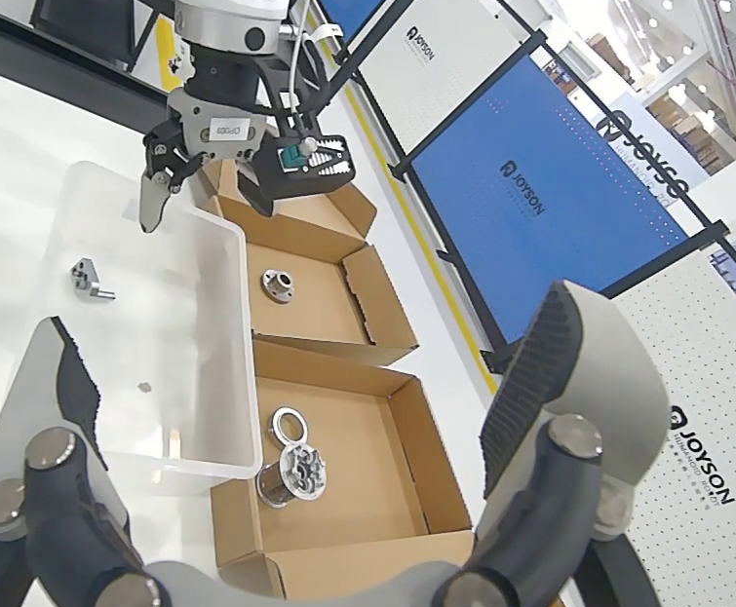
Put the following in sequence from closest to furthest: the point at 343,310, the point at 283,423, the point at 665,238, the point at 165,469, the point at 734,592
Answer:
the point at 165,469
the point at 283,423
the point at 343,310
the point at 734,592
the point at 665,238

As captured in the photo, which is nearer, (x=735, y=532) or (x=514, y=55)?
(x=735, y=532)

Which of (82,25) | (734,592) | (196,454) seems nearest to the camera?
(196,454)

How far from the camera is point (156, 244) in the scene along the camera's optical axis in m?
0.530

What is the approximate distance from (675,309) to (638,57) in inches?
194.02

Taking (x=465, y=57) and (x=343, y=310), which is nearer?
(x=343, y=310)

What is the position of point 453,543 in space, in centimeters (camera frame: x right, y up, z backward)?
(8.4, -24.8, -51.2)

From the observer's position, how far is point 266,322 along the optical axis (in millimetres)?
631

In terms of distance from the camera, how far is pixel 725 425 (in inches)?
76.56

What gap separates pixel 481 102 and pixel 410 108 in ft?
2.051

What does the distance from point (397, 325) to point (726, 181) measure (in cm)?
511.3

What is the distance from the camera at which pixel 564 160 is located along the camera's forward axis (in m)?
3.071

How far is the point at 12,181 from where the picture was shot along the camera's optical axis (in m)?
0.462

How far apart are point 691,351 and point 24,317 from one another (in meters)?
2.424

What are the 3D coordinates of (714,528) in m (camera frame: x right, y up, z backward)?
(1.259, -0.828, -1.843)

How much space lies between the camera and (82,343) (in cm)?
41.3

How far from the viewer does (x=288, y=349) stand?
1.879ft

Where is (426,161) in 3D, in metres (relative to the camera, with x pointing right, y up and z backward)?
(0.424, 1.067, -3.612)

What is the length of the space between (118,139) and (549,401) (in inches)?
27.41

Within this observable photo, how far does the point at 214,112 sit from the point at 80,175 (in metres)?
0.238

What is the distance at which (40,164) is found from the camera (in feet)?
1.639

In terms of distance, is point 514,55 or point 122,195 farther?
point 514,55

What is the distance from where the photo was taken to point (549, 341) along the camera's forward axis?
0.091m
